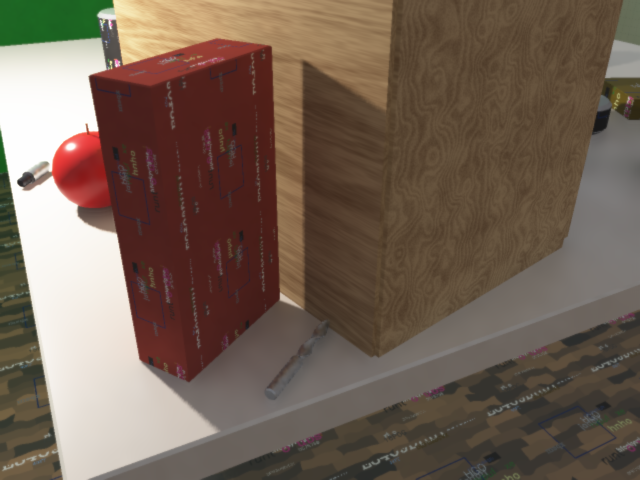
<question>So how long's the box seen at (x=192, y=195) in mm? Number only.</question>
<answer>179</answer>
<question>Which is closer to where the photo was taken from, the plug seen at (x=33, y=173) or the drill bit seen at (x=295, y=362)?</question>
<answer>drill bit</answer>
